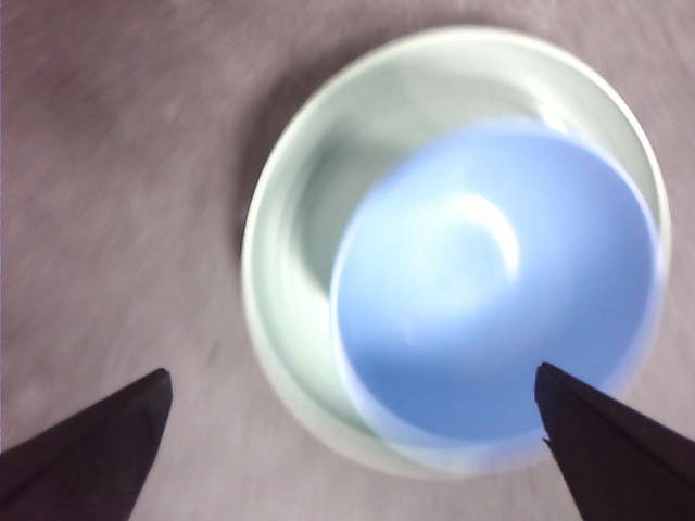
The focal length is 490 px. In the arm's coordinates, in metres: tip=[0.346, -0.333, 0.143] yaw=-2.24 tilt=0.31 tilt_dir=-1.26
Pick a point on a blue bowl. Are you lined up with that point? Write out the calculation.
Blue bowl: at (501, 255)
Where the gripper would land: (328, 323)
Error right in the picture ≈ 0.090 m
Error up in the picture ≈ 0.020 m
Picture right, in the arm's axes = (cos(yaw), sin(yaw)) = (cos(-2.24), sin(-2.24)) = (-0.620, -0.784)
Picture up, in the arm's axes = (-sin(yaw), cos(yaw)) = (0.784, -0.620)
Move = error right × picture right + error up × picture up = 0.090 × (-0.620, -0.784) + 0.020 × (0.784, -0.620) = (-0.040, -0.083) m
Target = tip + move = (0.346, -0.333) + (-0.040, -0.083) = (0.306, -0.416) m
Length of the move = √((-0.040)² + (-0.083)²) = 0.092 m
Lined up (within 0.02 m)? 0.092 ≥ 0.02, so no
